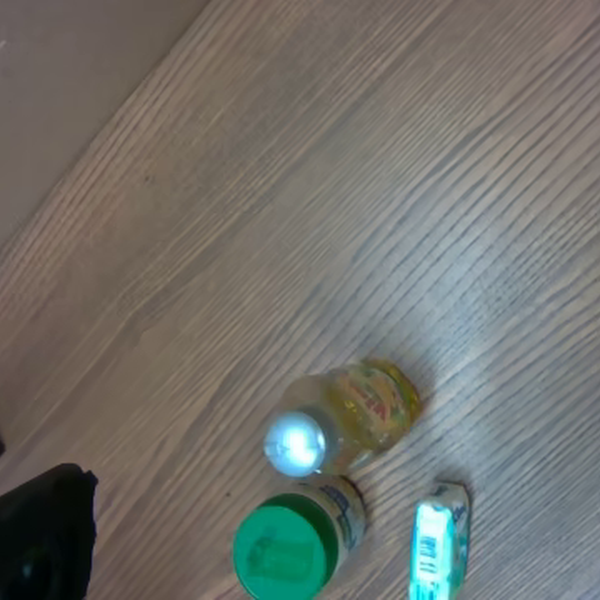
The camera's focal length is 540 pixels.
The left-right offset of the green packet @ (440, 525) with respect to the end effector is 3.9 centimetres right.
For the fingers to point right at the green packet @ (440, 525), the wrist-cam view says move down.
